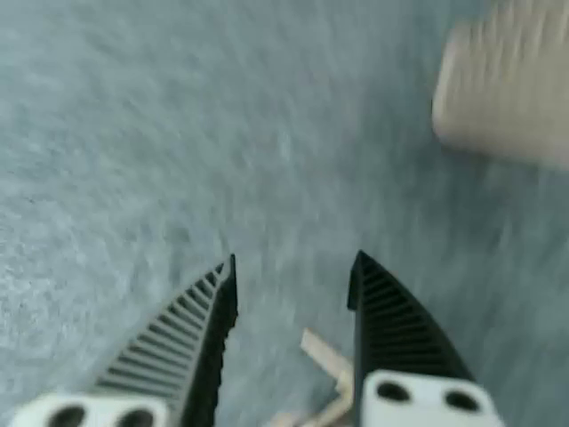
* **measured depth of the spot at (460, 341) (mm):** 260
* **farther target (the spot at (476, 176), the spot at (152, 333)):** spot at (476, 176)
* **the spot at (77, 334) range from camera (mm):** 271
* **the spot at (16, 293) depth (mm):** 263
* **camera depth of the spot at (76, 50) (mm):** 235
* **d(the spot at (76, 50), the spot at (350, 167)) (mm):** 174
